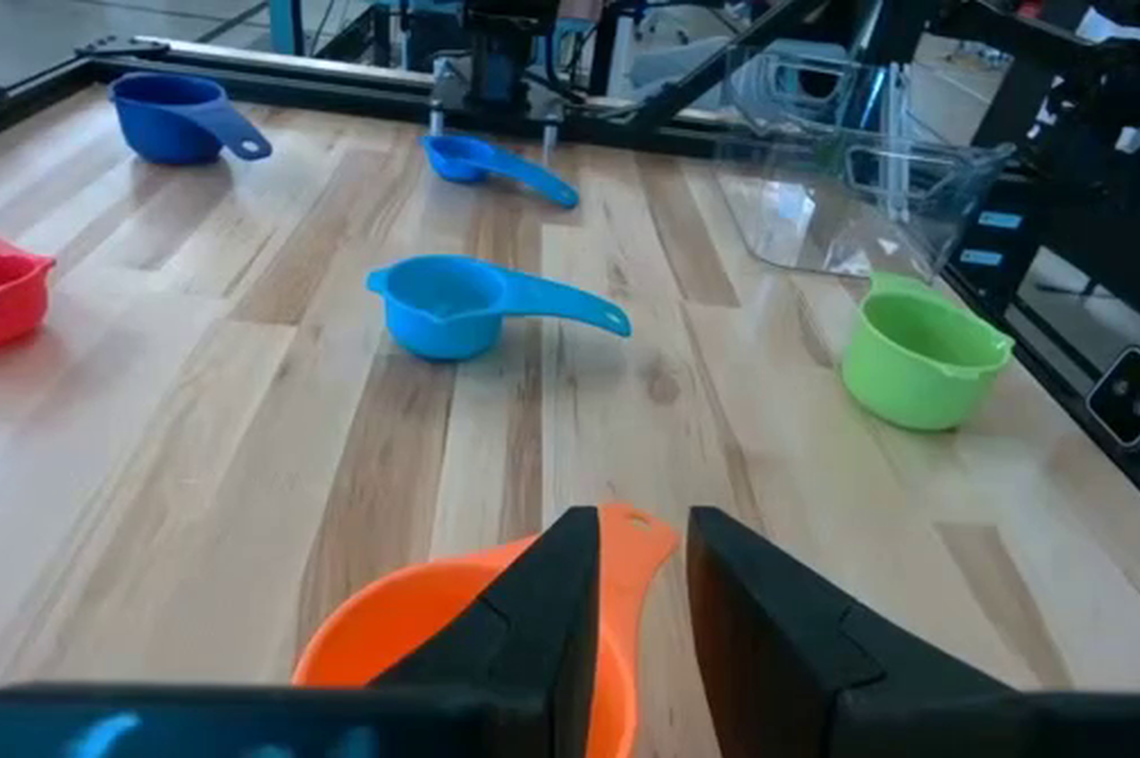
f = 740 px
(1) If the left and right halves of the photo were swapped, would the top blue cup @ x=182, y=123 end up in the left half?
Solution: no
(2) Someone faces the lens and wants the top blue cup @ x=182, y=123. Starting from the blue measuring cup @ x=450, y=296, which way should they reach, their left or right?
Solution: right
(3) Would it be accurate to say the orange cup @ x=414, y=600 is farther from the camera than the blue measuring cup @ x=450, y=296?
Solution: no
